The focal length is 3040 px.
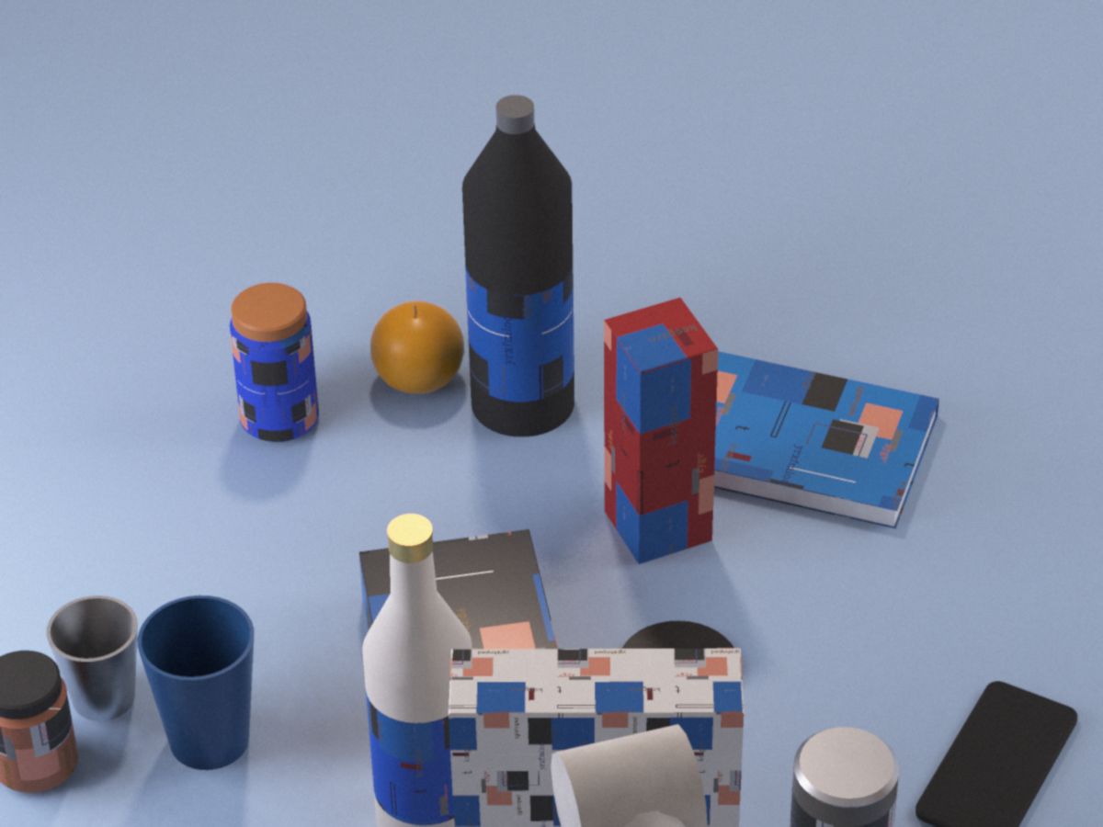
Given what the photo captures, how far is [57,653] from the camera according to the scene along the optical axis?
2.27 m

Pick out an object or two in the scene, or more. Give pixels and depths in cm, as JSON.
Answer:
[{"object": "cup", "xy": [96, 654], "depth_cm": 233.8}, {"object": "book", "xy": [818, 439], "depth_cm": 251.0}]

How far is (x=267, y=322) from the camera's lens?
2466mm

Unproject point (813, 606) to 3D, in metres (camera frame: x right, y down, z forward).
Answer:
(0.207, 0.153, 2.398)

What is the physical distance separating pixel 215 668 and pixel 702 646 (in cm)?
37.7

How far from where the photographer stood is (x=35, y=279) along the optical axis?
270.9 centimetres

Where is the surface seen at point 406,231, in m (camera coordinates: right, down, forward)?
(-0.131, -0.165, 2.753)

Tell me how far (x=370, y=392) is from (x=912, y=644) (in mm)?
528

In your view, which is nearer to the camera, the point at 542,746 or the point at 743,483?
the point at 542,746

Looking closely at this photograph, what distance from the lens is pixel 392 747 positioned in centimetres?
213.7

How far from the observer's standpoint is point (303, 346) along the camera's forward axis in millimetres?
2488

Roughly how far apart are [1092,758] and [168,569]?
0.74m

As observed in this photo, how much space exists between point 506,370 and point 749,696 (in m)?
0.36

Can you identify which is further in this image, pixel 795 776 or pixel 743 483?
pixel 743 483

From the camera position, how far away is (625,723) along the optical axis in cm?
191.7

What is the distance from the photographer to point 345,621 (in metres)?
2.39

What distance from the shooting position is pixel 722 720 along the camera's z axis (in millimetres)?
1915

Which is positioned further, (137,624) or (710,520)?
(710,520)
